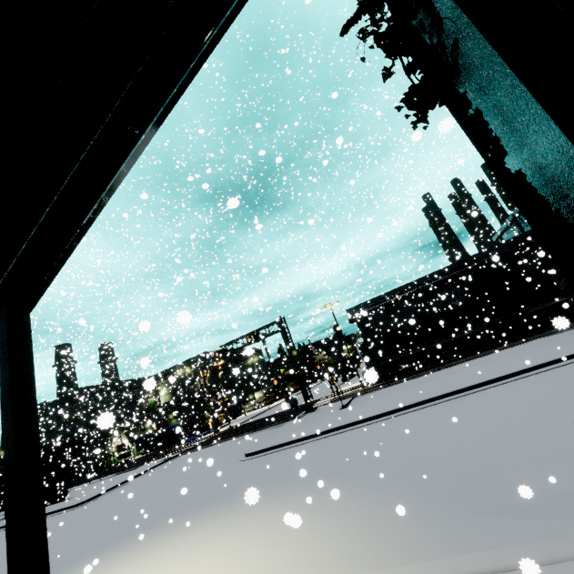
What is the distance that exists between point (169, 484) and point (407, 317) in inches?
1522

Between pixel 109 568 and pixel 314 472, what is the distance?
6.95 meters

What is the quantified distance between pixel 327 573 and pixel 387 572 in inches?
59.2

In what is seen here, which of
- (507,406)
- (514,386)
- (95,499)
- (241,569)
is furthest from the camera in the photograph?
(95,499)

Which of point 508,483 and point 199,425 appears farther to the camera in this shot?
point 199,425

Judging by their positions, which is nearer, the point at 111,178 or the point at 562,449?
the point at 111,178

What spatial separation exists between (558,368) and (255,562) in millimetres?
13804

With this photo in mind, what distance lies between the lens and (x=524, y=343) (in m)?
21.1

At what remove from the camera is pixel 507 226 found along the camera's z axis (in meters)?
51.8

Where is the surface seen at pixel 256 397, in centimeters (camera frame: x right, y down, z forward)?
(-732, 2715, 7111)

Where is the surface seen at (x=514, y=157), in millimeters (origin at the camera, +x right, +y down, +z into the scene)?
(1539, -872, 1964)

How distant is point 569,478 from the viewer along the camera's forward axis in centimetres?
538

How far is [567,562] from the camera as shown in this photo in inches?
137

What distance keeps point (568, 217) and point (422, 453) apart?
9.33 metres

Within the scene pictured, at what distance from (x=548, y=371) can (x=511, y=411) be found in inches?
190

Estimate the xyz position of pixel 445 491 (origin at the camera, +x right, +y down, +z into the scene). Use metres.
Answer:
(3.48, 4.51, 6.41)

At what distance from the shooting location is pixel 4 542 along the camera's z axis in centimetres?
1975

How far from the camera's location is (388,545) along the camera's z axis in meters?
5.38

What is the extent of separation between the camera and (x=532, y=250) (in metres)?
40.1

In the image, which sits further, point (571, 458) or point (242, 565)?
point (242, 565)

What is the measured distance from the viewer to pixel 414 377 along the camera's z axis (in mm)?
23650

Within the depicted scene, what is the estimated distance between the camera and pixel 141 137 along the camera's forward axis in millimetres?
3643

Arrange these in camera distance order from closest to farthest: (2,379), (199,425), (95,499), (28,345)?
(2,379) → (28,345) → (95,499) → (199,425)
